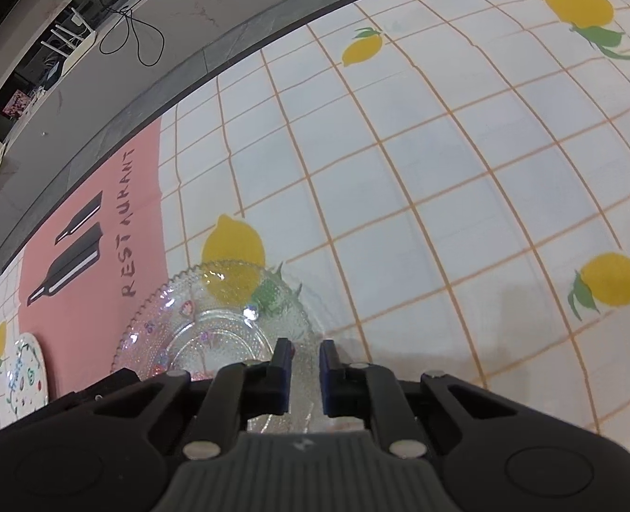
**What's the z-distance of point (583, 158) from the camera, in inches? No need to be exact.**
6 in

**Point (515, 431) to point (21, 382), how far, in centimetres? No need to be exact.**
47 cm

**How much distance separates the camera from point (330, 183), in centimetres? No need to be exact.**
21 cm

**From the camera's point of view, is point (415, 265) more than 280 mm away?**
no

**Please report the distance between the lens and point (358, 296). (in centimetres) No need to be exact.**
18 cm

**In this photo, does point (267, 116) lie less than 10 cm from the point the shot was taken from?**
no

